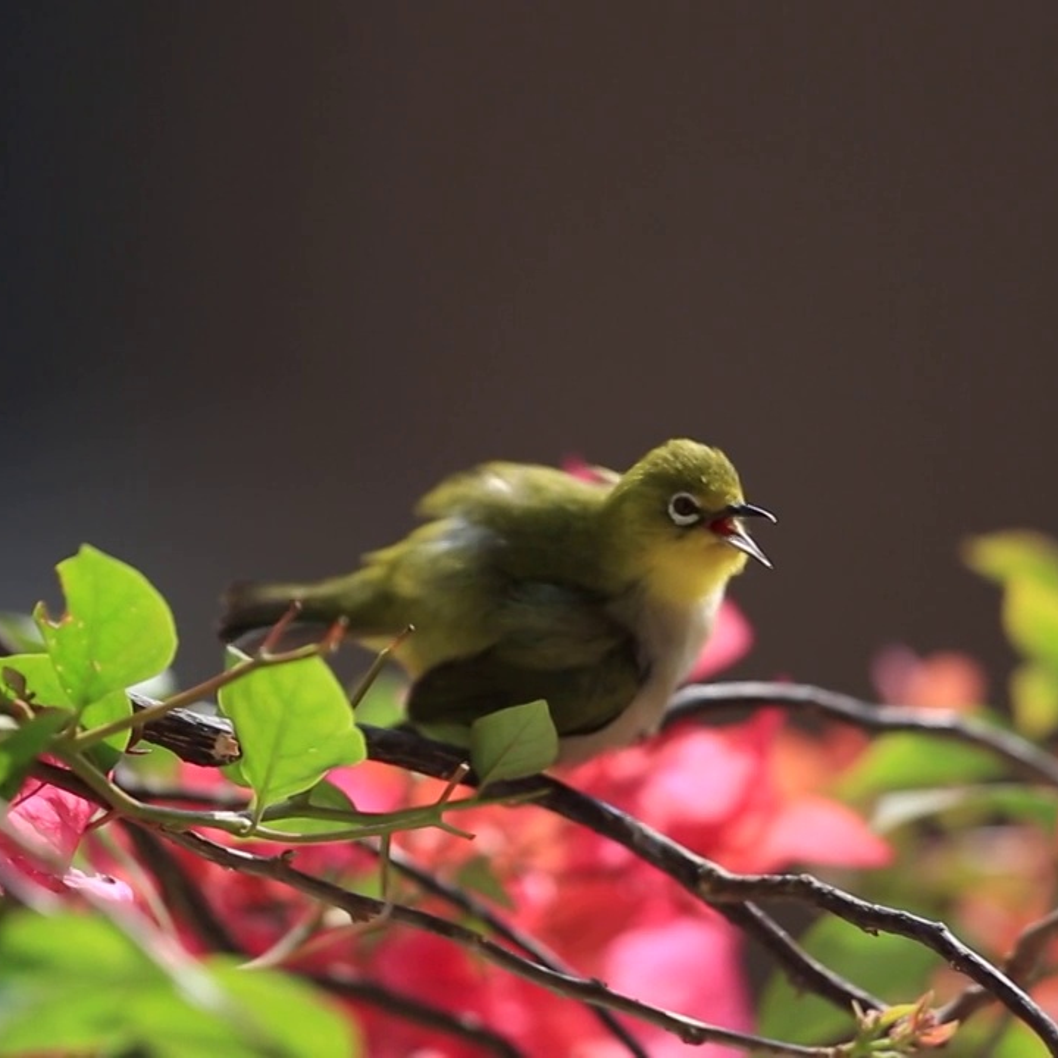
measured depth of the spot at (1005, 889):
55 cm
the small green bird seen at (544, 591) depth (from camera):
44 cm
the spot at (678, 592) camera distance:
45 cm
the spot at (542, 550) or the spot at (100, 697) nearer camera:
the spot at (100, 697)
